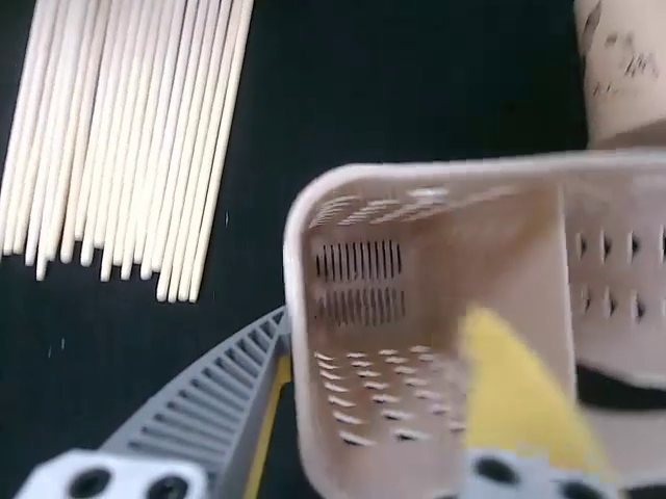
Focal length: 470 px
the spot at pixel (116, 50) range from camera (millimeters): 262
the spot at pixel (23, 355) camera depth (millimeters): 256
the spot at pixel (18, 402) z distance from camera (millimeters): 255
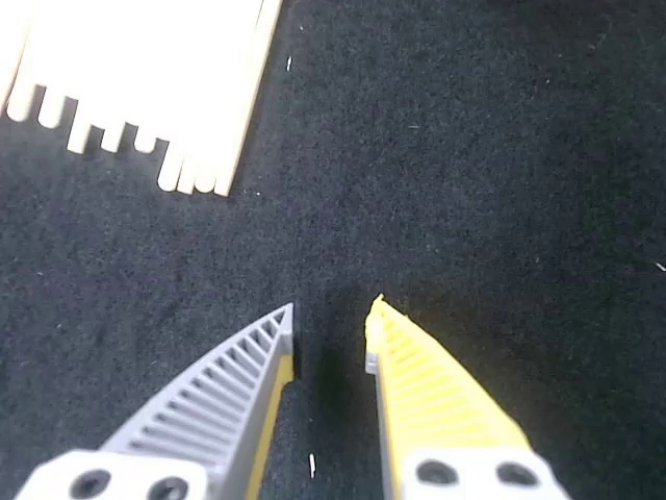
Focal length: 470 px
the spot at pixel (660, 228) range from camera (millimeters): 142
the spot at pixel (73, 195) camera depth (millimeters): 150
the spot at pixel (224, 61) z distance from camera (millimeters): 152
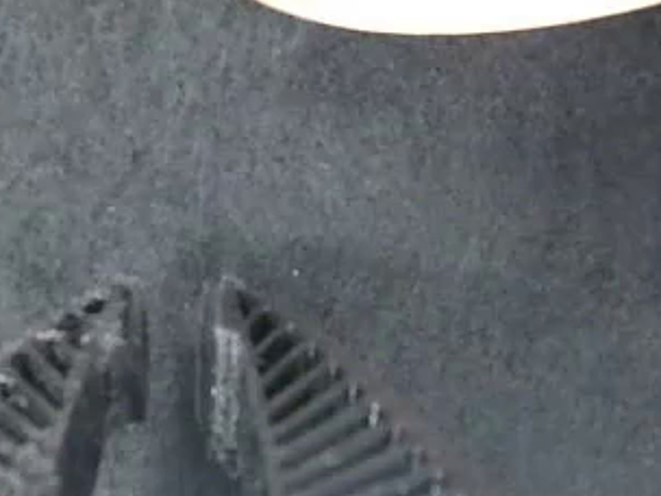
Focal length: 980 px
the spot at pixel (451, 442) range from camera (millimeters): 147
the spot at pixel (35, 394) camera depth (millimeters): 102
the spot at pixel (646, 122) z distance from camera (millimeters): 151
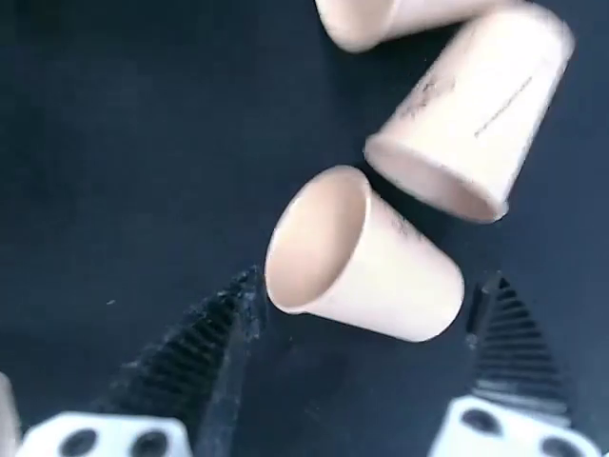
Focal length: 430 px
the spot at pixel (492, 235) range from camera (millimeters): 294
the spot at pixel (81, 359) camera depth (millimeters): 240
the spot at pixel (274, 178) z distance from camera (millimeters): 240
